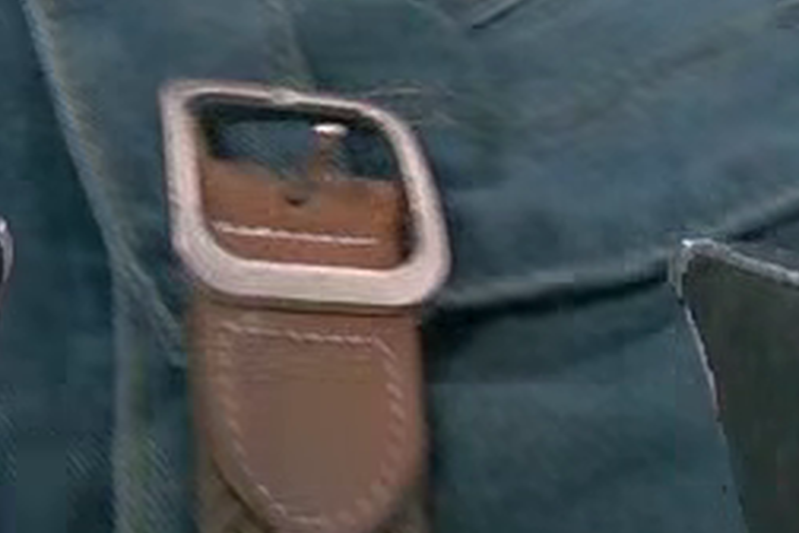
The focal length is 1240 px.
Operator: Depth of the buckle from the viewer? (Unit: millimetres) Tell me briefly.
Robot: The depth is 165 mm.
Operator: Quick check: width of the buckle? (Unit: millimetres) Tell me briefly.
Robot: Just about 41 mm.
